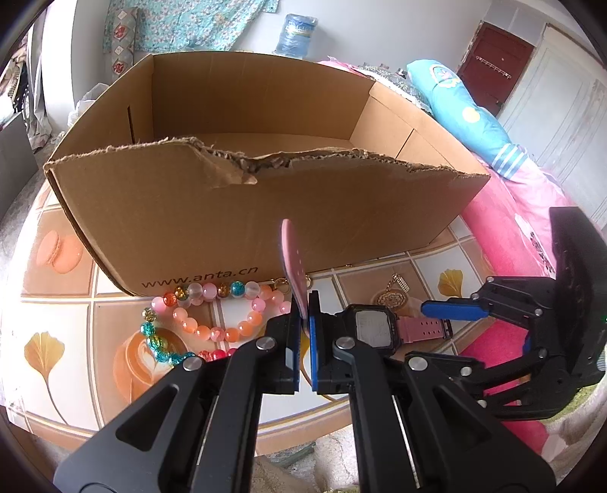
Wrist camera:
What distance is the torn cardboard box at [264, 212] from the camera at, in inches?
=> 4.1 in or so.
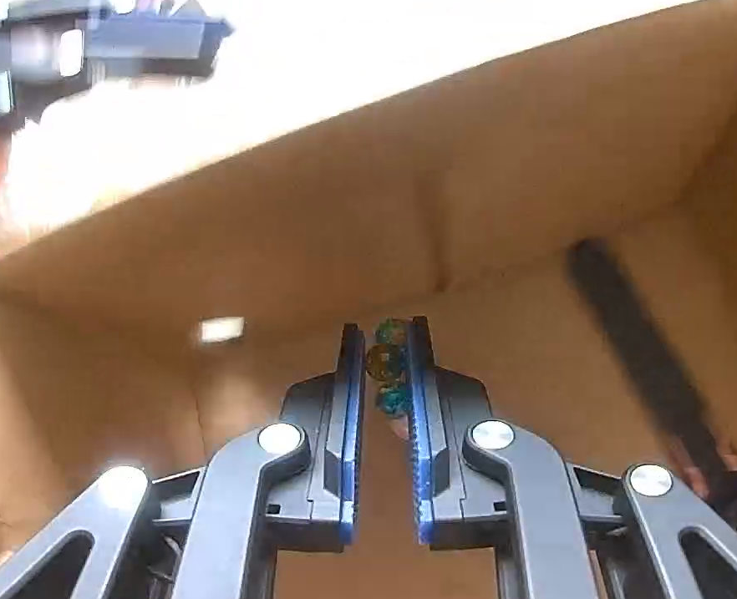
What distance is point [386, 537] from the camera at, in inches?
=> 7.3 in or so.
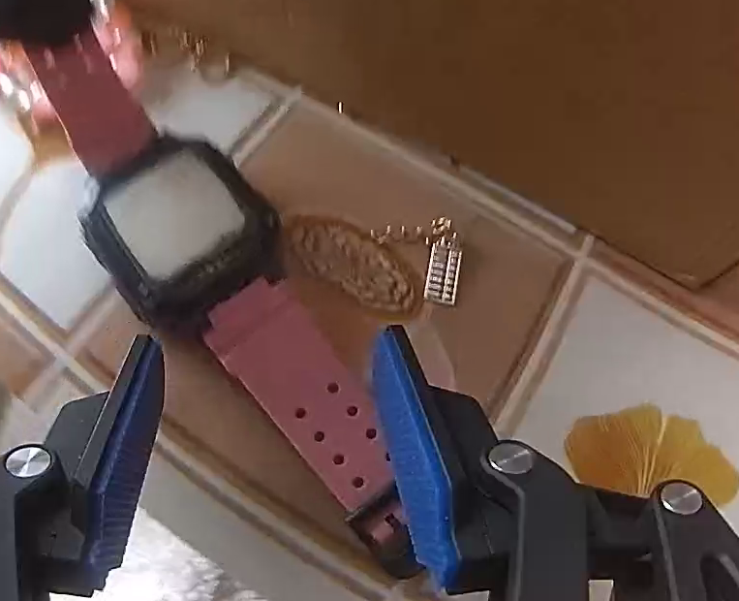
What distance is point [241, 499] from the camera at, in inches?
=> 5.0 in or so.
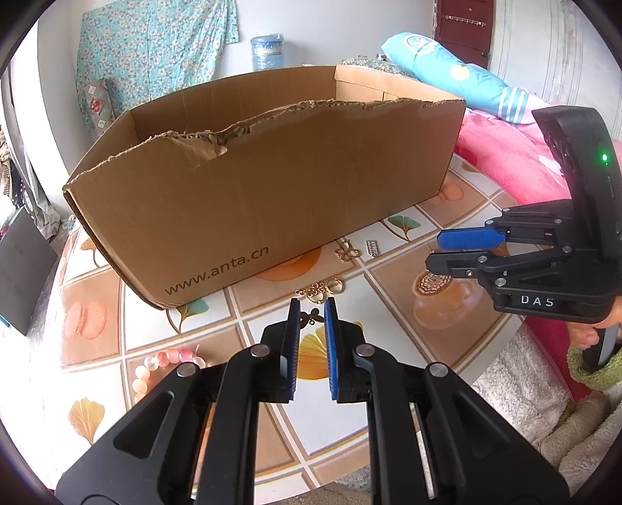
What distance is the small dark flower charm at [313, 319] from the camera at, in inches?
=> 5.8 in or so.
